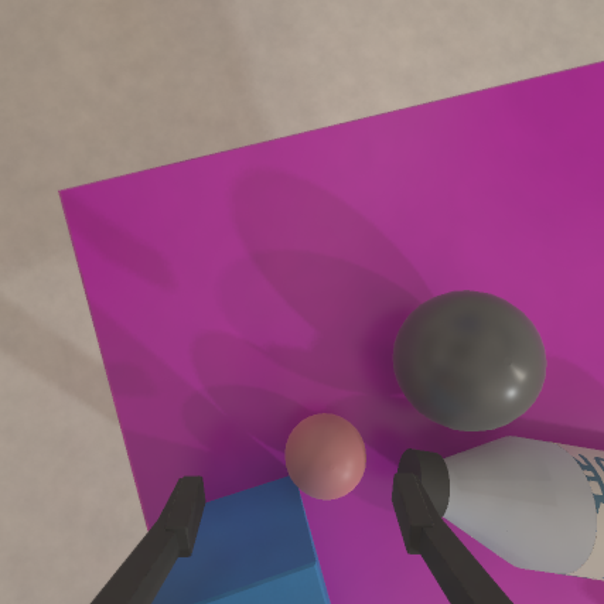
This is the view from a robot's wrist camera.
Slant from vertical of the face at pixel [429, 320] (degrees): 26
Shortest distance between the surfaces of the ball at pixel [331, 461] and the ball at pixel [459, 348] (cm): 2.9
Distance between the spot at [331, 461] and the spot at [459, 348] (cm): 7.3
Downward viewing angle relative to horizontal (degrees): 81
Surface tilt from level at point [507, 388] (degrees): 20
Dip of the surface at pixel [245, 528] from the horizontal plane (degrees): 90
